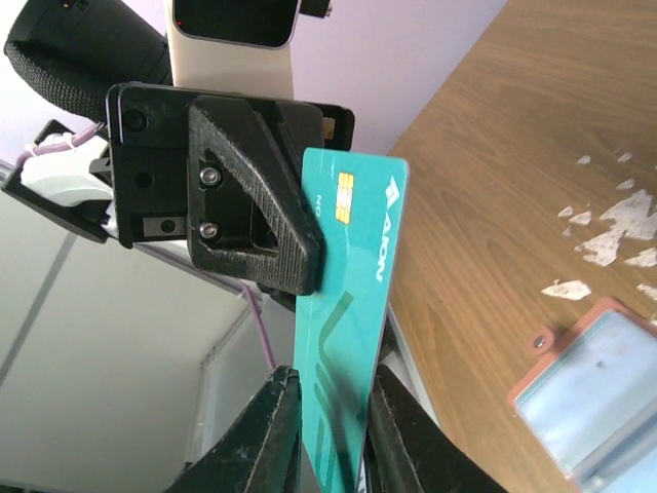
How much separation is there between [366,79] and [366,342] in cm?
66.6

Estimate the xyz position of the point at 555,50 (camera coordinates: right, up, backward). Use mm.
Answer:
(255, 223, -448)

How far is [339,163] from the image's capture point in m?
0.089

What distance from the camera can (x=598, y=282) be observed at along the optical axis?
28.8 cm

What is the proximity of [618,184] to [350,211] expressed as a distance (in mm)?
320

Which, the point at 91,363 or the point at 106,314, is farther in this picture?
the point at 91,363

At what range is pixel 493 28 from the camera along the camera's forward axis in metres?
0.589

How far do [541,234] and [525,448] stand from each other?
0.574 ft

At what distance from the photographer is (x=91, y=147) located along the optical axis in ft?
1.169

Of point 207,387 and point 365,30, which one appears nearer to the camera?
point 365,30

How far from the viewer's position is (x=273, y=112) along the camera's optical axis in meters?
0.148

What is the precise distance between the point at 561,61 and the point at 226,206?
44.7 cm

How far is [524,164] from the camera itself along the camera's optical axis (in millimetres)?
408

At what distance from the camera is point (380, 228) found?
0.241 feet

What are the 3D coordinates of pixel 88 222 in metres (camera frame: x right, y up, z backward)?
(-0.284, 0.030, -0.468)

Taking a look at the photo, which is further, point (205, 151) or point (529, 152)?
point (529, 152)

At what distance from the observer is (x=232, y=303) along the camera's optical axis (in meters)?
0.927
